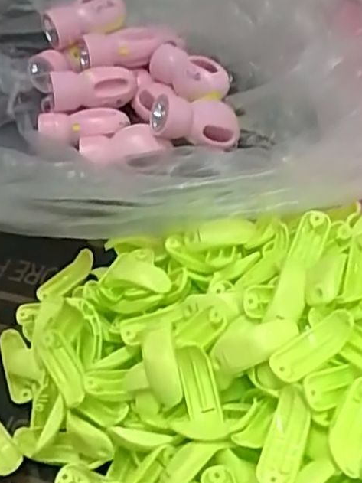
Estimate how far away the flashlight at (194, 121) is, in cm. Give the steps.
Endpoints: (150, 115), (240, 129)
Real size ≈ 6.6 cm
Size in pixels = √((240 − 150)² + (129 − 115)²) = 91 px
Focal length ≈ 610 px
Distance = focal length × real size ÷ size in pixels = 610 × 6.6 ÷ 91 = 44.2 cm
